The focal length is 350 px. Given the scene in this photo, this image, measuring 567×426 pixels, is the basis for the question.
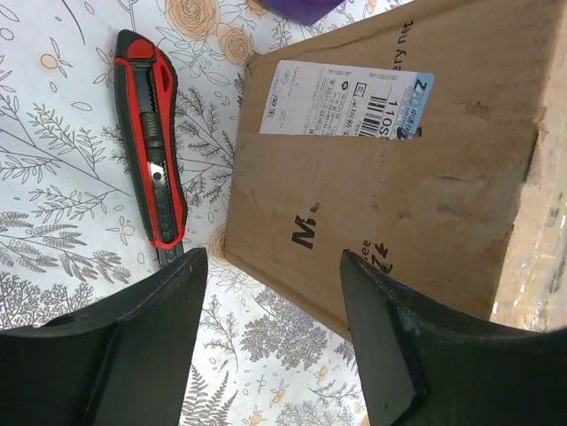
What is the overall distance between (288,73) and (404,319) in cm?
19.1

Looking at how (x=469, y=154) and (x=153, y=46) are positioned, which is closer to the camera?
(x=469, y=154)

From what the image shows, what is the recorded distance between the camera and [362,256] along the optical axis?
169 millimetres

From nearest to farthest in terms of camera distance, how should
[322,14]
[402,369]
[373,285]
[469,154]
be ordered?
1. [402,369]
2. [373,285]
3. [469,154]
4. [322,14]

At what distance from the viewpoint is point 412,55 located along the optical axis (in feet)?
0.496

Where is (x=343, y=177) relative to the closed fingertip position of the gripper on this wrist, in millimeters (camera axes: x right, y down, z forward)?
(36, -38, 32)

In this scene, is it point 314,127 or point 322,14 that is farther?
point 322,14

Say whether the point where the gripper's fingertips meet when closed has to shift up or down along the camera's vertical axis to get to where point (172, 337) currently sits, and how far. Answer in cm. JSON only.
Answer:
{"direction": "down", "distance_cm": 1.7}

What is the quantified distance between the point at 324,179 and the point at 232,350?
0.685 feet

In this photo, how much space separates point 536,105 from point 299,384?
0.363m

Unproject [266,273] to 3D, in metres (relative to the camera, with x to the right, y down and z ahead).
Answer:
(-0.007, 0.040, 0.242)

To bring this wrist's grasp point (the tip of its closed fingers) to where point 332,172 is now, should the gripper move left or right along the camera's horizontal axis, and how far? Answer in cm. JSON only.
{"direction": "right", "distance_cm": 3.2}

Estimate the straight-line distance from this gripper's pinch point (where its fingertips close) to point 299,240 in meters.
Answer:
0.064

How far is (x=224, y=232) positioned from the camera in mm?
298

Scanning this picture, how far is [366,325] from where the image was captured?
10.6cm

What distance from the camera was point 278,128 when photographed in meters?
0.234

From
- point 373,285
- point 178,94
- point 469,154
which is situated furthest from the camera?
point 178,94

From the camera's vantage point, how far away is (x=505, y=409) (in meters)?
0.048

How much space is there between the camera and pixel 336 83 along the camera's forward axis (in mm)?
190

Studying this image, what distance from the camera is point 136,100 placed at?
0.223m

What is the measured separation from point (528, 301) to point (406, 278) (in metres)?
0.045

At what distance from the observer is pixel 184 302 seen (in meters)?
0.113

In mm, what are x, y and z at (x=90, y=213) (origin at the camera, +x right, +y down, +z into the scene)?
(-127, -2, 236)

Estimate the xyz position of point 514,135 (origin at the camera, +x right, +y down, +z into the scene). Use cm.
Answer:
(7.9, -2.7, 11.4)

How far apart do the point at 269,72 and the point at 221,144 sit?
68mm

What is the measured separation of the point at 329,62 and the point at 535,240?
0.136 metres

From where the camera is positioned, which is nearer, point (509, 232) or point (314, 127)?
point (509, 232)
